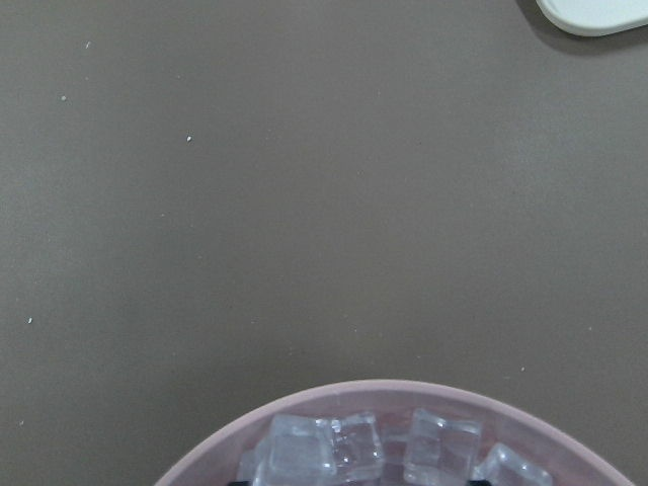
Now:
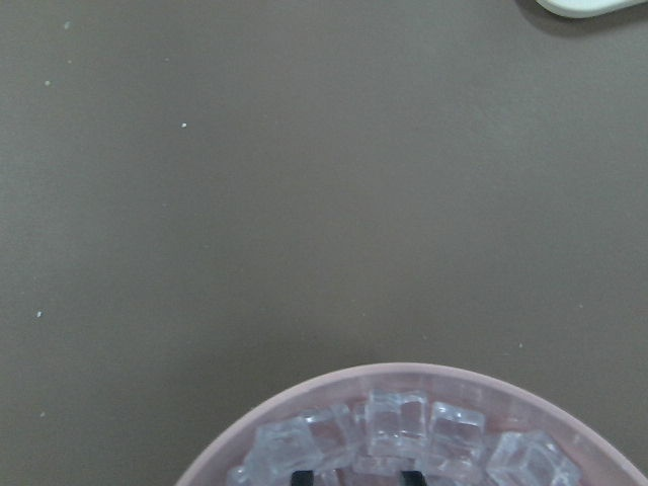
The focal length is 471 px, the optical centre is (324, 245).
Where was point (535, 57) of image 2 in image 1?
[544, 74]
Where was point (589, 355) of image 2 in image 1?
[601, 384]
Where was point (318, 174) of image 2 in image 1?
[317, 188]
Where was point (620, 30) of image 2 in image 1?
[634, 48]
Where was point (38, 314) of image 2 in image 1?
[29, 321]
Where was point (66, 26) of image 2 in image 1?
[85, 47]
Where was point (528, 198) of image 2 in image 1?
[534, 215]
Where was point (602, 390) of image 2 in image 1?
[615, 423]
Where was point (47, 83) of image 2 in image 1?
[63, 98]
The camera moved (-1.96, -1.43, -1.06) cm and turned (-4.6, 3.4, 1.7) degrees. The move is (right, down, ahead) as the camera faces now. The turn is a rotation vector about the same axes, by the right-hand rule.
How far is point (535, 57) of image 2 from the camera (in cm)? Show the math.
Same point in image 1: (544, 74)
Lens distortion: small
Without the rotation = (544, 74) rotated by (4.6, -3.4, -1.7) degrees = (512, 29)
Shift in y = 29 - 57 = -28 px
Pixels from centre = 29 - 245 = -216 px
Depth = (focal length * move down - pixels from centre * move ahead) / shift = (471 * (-1.43) - (-216) * (-1.06)) / (-28) = (-673.53 - 228.96) / (-28) = -902.49 / (-28) = 32.2 cm
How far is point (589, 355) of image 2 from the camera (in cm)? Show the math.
Same point in image 1: (601, 384)
Lens distortion: small
Without the rotation = (601, 384) rotated by (4.6, -3.4, -1.7) degrees = (563, 333)
Shift in x = 563 - 589 = -26 px
Pixels from centre = 563 - 324 = 239 px
Depth = (focal length * move right - pixels from centre * move ahead) / shift = (471 * (-1.96) - 239 * (-1.06)) / (-26) = (-923.16 - (-253.34)) / (-26) = -669.82 / (-26) = 25.8 cm
